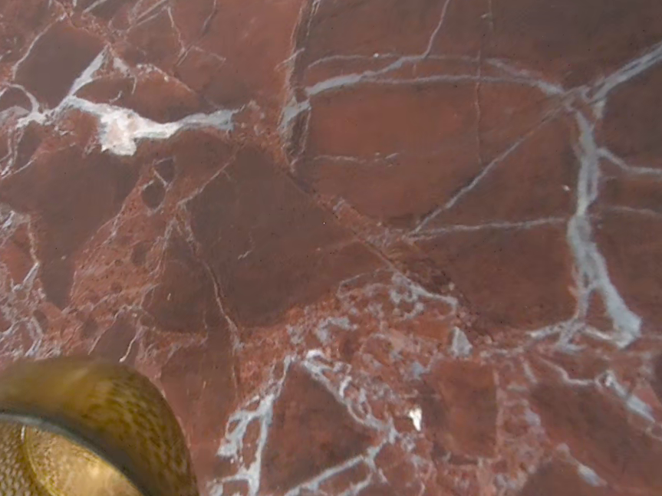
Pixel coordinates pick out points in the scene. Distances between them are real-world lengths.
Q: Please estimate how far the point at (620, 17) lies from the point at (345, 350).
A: It's about 14.9 centimeters.
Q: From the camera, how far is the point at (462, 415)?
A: It's roughly 19.6 centimeters from the lens.
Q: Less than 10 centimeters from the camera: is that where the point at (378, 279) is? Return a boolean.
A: false
